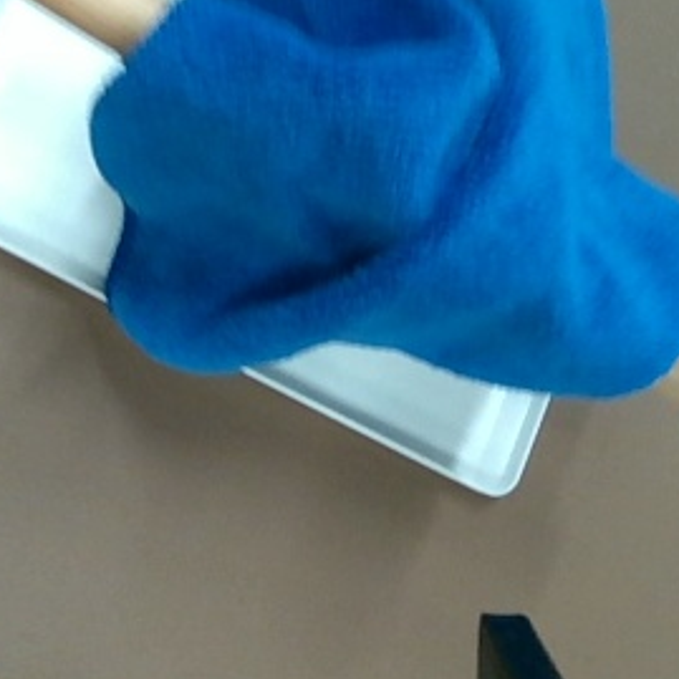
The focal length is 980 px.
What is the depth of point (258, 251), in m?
0.24
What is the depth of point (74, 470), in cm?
31.4
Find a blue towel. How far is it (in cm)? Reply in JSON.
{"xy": [352, 145], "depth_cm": 19.9}
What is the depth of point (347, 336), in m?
0.23
